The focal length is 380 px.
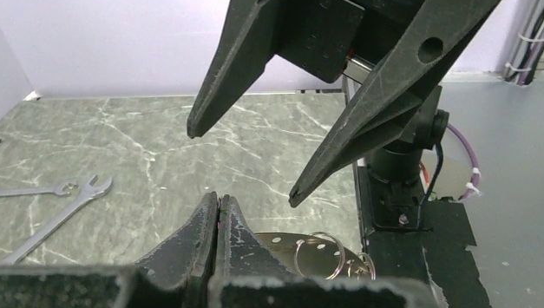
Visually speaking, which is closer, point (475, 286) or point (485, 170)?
point (475, 286)

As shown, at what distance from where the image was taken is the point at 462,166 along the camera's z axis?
548mm

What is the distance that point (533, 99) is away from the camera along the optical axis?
0.666 meters

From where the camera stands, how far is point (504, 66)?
725 millimetres

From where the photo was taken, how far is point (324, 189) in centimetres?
53.3

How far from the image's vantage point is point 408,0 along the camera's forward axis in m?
0.160

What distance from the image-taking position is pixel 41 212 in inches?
20.75

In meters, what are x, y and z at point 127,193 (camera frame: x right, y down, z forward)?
(-0.218, 0.060, 0.547)

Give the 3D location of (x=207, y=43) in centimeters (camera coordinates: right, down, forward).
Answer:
(-12.9, -21.9, 74.0)

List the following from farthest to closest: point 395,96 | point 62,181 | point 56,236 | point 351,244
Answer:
point 62,181
point 56,236
point 351,244
point 395,96

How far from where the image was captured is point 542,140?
1.917 feet

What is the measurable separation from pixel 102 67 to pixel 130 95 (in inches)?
3.25

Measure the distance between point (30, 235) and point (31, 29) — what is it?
477 mm

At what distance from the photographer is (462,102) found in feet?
2.200

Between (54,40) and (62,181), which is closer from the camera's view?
(62,181)

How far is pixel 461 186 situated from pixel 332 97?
27.9 cm

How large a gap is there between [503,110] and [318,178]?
614 millimetres

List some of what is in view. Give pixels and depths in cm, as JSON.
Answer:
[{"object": "strip", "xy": [304, 252], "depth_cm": 43.2}]
